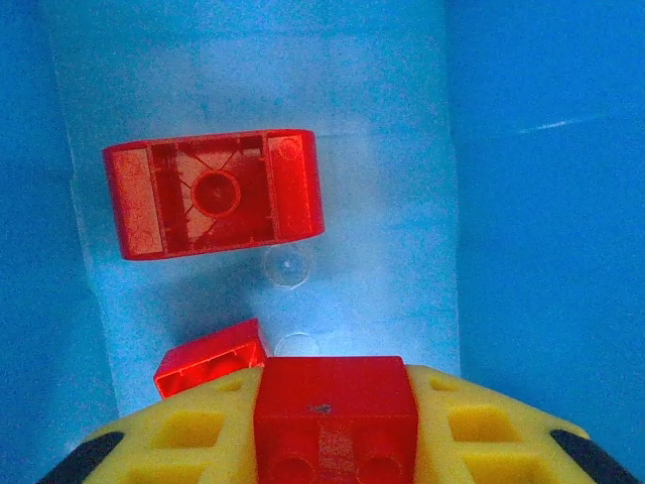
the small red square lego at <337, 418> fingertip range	2 centimeters
